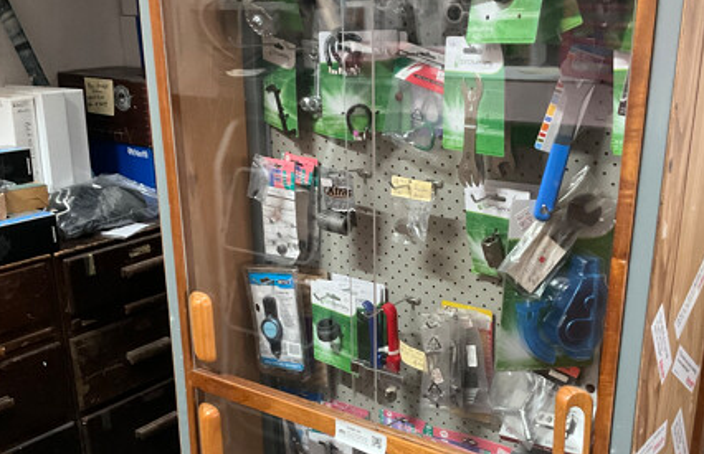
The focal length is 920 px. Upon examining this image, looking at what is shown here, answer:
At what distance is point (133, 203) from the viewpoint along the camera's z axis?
2551 millimetres

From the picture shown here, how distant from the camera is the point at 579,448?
1347 millimetres

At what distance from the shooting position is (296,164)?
1812 millimetres

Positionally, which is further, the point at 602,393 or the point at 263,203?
the point at 263,203

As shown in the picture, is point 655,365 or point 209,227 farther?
point 209,227

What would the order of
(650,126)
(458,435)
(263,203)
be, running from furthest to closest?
(263,203) → (458,435) → (650,126)

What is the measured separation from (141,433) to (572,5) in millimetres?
1734

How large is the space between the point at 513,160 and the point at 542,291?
0.72 feet

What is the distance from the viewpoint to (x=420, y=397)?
5.58 ft

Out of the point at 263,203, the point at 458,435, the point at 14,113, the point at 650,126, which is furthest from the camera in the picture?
the point at 14,113

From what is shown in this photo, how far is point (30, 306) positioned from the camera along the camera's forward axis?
7.32 feet

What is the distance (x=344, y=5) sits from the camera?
1637mm

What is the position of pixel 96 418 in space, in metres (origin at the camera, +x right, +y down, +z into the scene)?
(-0.68, 0.51, 2.42)

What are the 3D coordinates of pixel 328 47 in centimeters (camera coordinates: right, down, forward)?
(-4, -32, 169)

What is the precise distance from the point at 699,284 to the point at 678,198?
0.74 ft

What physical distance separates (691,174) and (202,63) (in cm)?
94

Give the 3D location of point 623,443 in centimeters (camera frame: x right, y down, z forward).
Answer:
(39, 31, 128)

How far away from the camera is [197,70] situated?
1.76 meters

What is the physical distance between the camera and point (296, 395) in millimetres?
1761

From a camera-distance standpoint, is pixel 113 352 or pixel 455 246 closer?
pixel 455 246

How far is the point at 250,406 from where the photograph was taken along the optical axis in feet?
5.73

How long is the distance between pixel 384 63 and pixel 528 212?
0.36m

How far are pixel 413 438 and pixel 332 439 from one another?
18 centimetres
